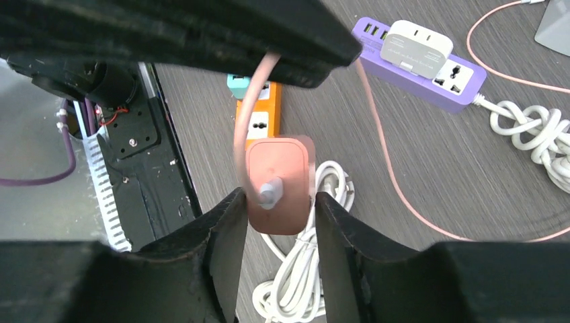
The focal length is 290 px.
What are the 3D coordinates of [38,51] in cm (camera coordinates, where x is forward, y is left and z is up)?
(5.5, 4.8, 2.1)

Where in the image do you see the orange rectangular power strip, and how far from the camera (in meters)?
(259, 121), 0.351 meters

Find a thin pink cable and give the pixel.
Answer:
(240, 128)

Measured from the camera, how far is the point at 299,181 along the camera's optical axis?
0.402ft

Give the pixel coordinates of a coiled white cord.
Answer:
(296, 282)

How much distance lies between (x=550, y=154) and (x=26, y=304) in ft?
1.334

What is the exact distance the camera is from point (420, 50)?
28.8 cm

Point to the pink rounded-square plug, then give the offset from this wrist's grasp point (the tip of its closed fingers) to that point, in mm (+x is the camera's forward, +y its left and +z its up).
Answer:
[289, 168], offset (-28, -4, 14)

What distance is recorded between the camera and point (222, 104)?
39.7 centimetres

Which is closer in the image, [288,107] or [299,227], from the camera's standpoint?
[299,227]

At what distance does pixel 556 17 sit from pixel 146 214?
0.540 metres

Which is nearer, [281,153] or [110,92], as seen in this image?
[281,153]

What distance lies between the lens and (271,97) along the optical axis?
1.158 feet

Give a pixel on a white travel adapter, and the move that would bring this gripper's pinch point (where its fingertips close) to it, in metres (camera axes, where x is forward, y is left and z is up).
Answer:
[417, 44], offset (0.132, -0.130, 0.132)

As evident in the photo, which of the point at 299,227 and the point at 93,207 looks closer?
the point at 299,227

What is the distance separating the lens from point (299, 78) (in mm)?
76

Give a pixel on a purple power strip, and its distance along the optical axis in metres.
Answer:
(464, 83), 0.318 metres

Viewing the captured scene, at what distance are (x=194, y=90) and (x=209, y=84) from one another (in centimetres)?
2.3

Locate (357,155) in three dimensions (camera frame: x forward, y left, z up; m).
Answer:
(0.357, -0.087, 0.009)

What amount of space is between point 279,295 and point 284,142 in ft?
0.733

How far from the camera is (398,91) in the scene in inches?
14.17

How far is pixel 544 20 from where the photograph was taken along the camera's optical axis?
33.7 cm

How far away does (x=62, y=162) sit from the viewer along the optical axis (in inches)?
16.69
